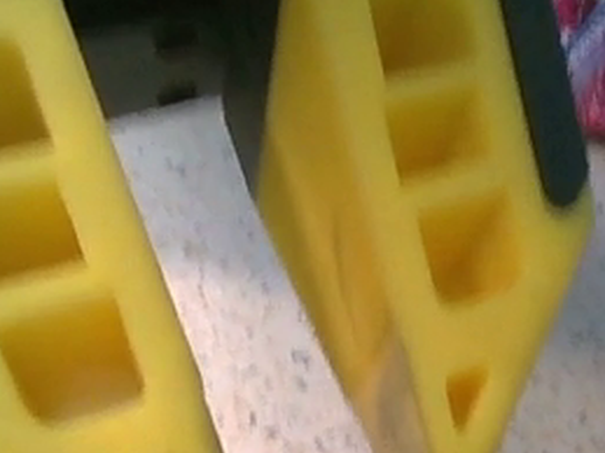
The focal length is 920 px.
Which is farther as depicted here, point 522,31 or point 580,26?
point 580,26

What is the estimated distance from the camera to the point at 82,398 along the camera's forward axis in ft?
0.307

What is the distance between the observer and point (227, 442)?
0.263m

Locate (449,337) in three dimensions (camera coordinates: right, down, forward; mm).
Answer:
(15, 11, 91)

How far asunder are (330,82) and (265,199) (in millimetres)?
44

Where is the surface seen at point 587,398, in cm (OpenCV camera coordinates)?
(8.4, 5.0, 26.0)

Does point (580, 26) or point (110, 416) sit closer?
point (110, 416)

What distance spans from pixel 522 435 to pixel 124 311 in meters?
0.193

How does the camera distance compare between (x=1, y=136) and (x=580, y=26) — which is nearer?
(x=1, y=136)

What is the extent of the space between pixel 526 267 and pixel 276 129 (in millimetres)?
39

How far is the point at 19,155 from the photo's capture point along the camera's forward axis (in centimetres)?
8.5

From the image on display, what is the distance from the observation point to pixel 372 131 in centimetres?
9.2

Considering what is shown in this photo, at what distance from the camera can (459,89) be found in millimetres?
95

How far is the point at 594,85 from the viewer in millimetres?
343

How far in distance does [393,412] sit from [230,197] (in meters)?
0.250

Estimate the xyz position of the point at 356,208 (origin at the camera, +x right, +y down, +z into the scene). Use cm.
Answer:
(0.6, -0.2, 9.4)

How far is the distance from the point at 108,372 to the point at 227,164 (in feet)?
0.885

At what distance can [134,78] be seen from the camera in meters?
0.138

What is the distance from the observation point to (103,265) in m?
0.085

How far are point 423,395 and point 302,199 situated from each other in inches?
1.34

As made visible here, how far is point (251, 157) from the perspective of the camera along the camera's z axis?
0.451ft
